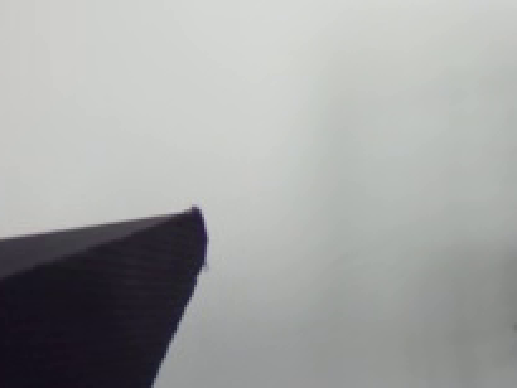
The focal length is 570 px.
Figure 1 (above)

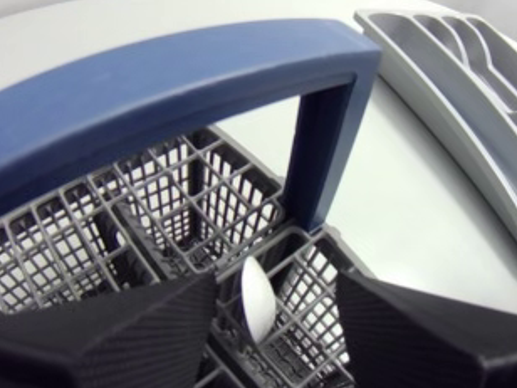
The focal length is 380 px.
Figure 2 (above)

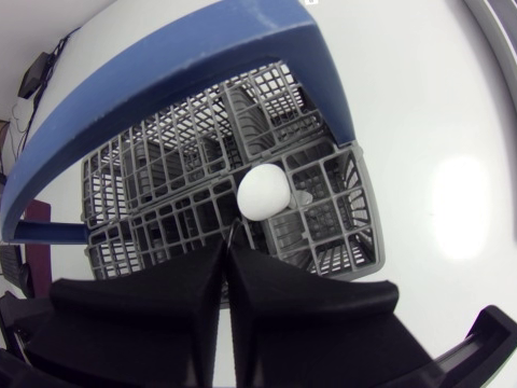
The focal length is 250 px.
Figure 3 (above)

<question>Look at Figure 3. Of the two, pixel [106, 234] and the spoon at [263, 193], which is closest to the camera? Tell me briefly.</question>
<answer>The closer one is the spoon at [263, 193].</answer>
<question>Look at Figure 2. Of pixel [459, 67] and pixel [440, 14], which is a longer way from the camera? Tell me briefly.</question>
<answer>Probably pixel [440, 14].</answer>
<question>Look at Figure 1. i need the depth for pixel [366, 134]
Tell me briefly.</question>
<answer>Pixel [366, 134] sits about 7.3 inches away.</answer>
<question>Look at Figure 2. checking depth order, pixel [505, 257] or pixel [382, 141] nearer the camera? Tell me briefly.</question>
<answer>Going with pixel [505, 257].</answer>
